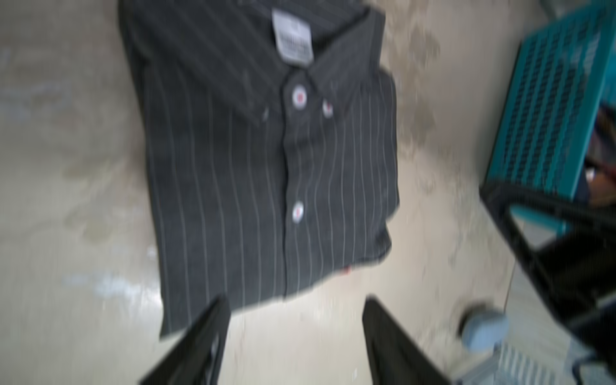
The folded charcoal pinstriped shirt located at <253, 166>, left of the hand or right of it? left
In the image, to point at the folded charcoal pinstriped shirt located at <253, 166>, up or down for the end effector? up
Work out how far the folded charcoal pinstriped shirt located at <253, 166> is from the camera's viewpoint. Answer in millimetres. 142
